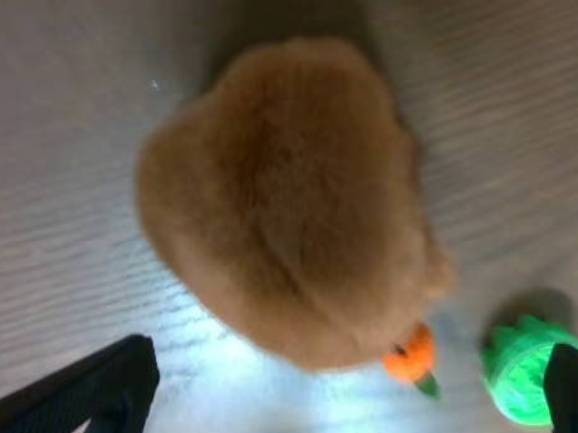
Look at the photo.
Q1. Could you work out how far sideways the hand needs to shift to line up with the brown plush toy? Report lengths in cm.
A1. 1.5 left

